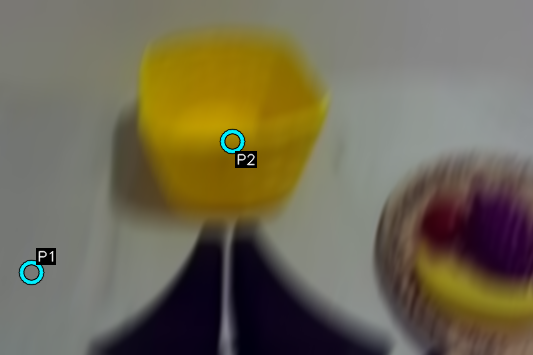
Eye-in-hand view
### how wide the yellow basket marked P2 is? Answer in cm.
17.9 cm

